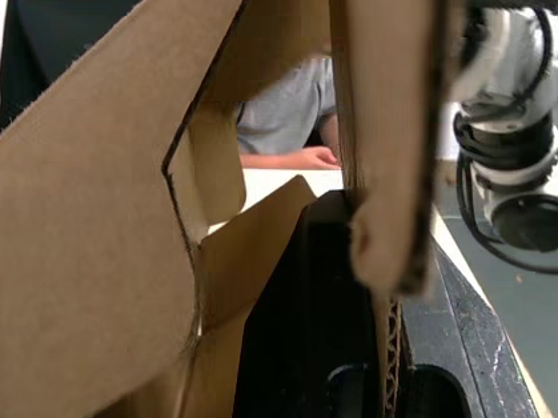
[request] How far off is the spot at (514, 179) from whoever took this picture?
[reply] Approximately 34.7 cm.
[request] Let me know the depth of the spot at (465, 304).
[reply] Approximately 7.1 cm.
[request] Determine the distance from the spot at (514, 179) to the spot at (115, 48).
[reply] Approximately 33.4 cm.
